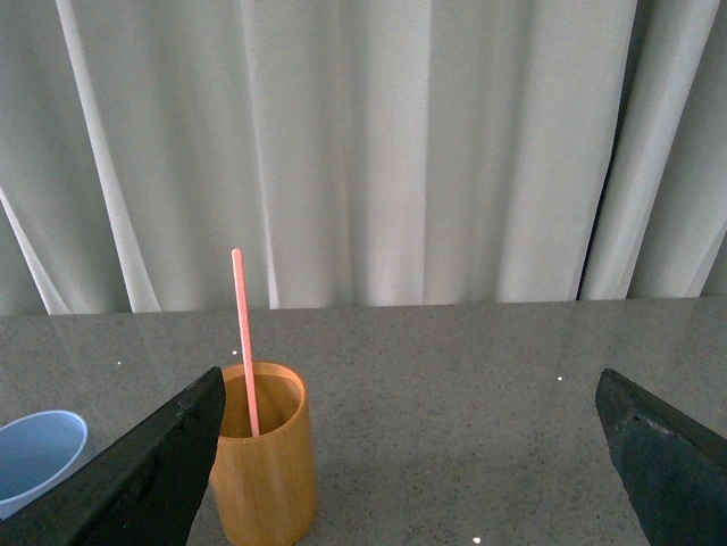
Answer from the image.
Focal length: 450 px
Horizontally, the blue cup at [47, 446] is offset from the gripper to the left.
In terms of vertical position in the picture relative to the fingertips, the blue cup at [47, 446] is further down.
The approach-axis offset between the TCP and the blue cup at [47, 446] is 0.16 meters.
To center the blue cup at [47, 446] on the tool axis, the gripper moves 0.26 meters left and 0.22 meters down.
